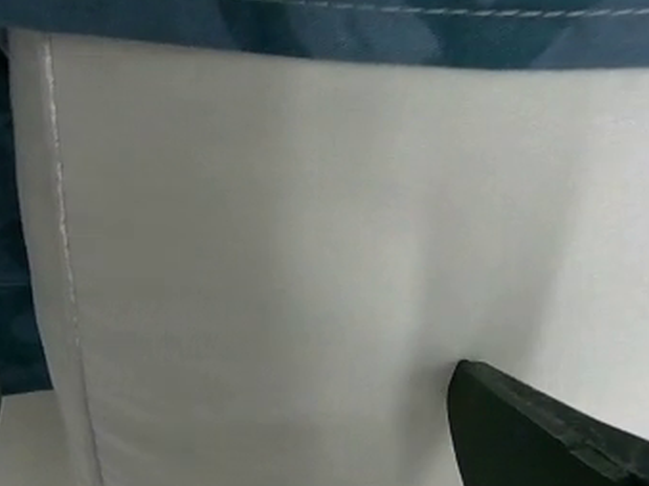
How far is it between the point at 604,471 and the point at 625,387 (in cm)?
6.8

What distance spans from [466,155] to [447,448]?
0.061 meters

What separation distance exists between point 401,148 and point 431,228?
0.016 meters

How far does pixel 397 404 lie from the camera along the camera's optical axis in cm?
14.8

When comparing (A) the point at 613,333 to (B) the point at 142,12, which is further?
(A) the point at 613,333

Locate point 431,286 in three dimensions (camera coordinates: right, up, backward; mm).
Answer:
(19, -8, -139)

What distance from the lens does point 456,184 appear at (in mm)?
133

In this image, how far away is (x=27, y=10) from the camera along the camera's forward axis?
0.121m

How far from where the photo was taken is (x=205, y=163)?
128mm

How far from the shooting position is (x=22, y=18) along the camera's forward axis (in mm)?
121

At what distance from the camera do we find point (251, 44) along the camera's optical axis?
11.9 cm

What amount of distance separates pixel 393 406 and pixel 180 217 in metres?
0.055

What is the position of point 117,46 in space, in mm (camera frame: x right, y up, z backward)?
(-34, 33, -123)

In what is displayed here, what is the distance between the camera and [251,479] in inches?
6.02

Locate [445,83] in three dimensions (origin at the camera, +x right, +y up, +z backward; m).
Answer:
(0.019, 0.025, -0.125)

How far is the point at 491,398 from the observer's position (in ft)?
0.412

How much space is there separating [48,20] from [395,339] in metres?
0.083

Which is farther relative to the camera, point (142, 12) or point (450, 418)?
point (450, 418)

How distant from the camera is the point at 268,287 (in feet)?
0.445

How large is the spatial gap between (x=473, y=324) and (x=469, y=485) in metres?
0.029
